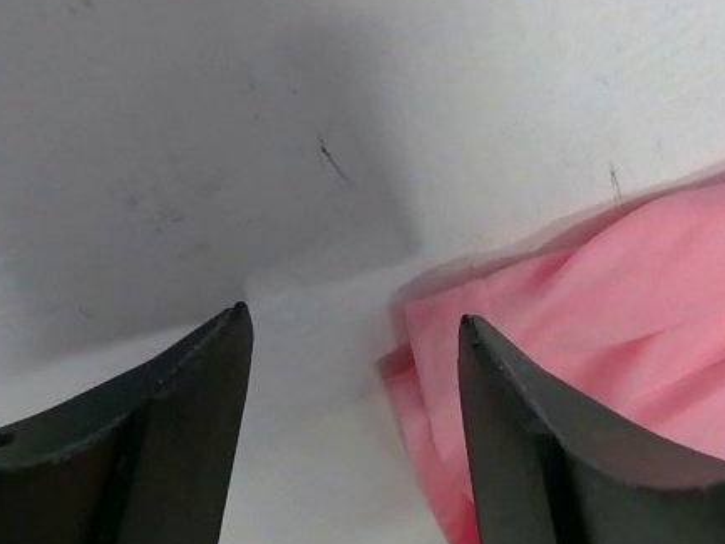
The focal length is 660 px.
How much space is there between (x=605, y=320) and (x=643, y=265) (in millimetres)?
21

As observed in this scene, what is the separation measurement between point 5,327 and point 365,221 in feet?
0.264

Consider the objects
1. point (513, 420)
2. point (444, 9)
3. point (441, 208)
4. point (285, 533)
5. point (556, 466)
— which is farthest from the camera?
point (285, 533)

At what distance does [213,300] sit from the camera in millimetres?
152

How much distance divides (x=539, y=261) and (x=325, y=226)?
6.7 cm

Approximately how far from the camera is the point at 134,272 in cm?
14.1

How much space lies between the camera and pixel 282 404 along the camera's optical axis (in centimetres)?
17.6

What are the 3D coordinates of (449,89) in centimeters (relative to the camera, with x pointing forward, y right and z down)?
(14.7, 2.0, -4.1)

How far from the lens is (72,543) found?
0.222 feet

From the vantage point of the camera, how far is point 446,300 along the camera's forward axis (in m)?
0.178

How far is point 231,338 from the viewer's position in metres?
0.133

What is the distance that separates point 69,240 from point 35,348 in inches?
1.07

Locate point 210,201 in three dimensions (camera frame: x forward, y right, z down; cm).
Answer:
(13.9, -3.2, -1.5)

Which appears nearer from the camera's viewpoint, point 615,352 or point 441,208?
point 441,208

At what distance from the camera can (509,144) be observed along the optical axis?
16.0cm

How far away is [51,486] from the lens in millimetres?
63

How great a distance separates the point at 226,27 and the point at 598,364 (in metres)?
0.162

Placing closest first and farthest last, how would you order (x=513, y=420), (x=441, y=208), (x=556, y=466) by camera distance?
1. (x=556, y=466)
2. (x=513, y=420)
3. (x=441, y=208)

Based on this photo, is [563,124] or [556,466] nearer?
[556,466]

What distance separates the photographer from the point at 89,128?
12.3 cm

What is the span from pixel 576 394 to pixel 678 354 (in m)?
0.160

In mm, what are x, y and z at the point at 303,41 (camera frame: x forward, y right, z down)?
(129, -12, -46)
